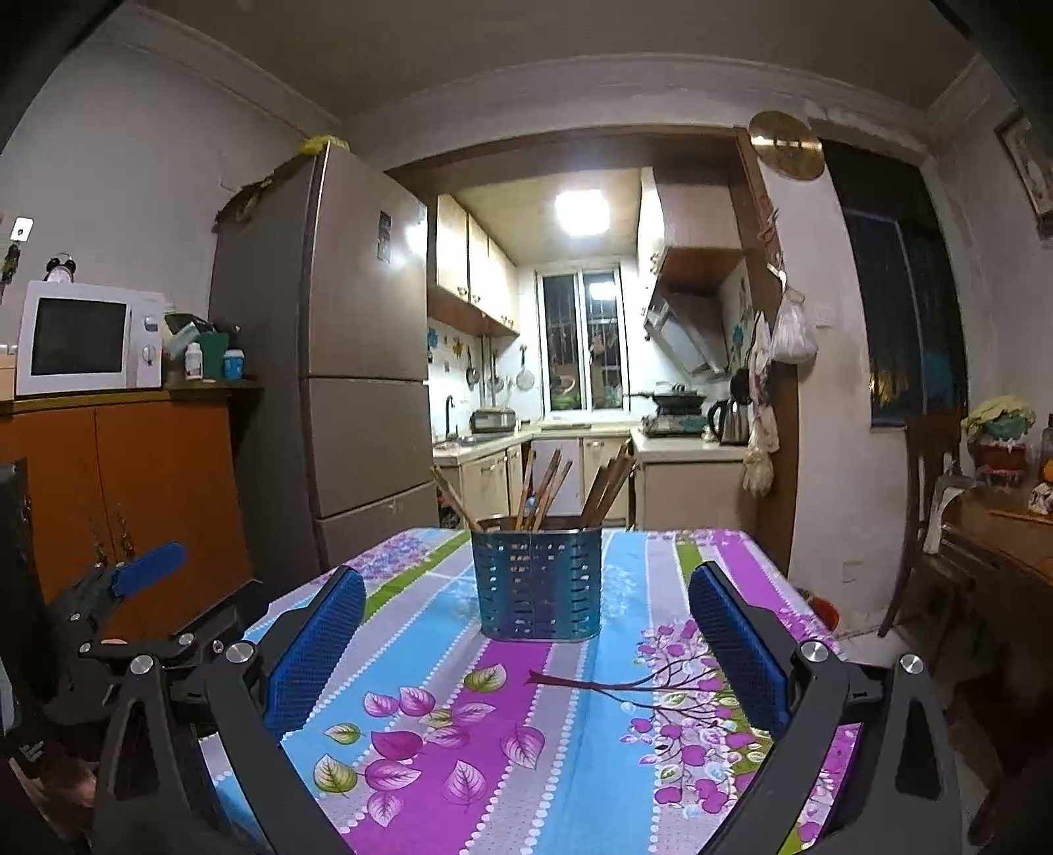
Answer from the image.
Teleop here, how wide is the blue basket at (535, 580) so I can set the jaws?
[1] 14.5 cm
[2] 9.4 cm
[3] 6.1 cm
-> [1]
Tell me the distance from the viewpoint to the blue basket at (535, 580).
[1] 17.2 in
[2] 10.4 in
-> [1]
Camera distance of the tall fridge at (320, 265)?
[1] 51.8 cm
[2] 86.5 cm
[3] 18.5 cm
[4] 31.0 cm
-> [2]
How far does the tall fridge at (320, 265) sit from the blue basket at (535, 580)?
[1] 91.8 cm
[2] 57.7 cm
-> [1]
